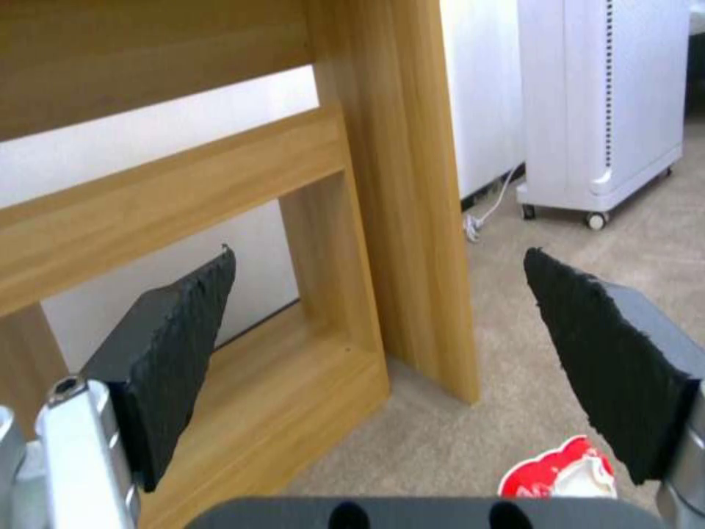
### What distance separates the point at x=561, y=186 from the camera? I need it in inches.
46.2 inches

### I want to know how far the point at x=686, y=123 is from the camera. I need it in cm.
173.3 centimetres

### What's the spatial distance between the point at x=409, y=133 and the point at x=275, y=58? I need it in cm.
34.4 centimetres

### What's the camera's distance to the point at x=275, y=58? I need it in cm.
75.9 centimetres

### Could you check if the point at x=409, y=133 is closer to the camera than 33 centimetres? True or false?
false

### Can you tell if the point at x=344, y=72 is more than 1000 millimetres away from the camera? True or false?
false

